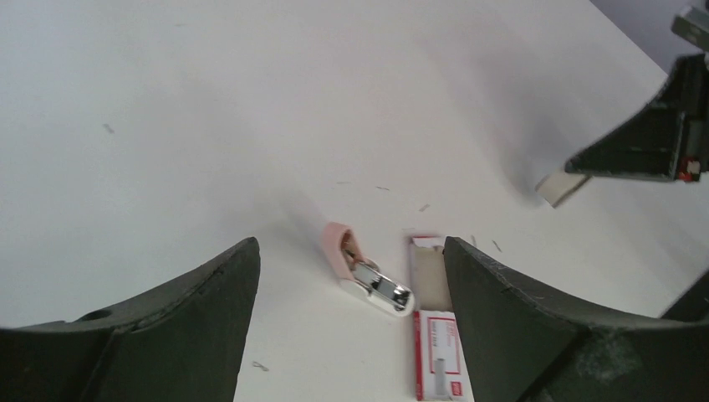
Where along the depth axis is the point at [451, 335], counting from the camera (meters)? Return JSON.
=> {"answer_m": 0.293}
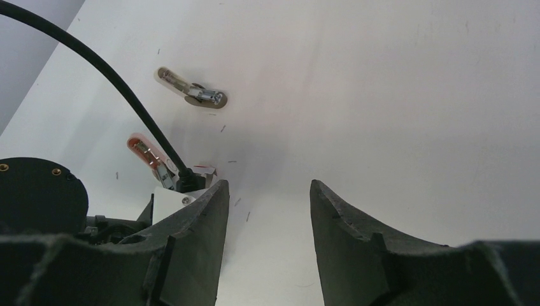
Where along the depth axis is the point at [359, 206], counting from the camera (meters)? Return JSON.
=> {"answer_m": 0.305}
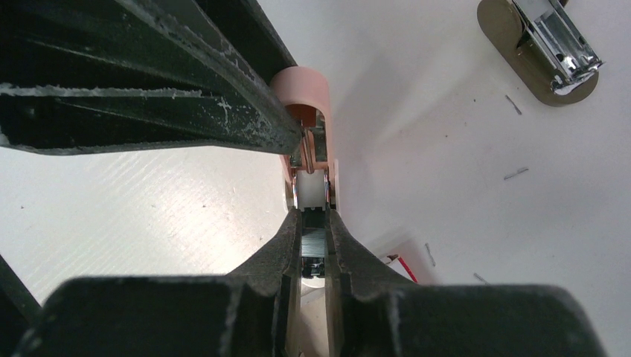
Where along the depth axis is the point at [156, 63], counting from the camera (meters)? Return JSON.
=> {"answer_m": 0.076}
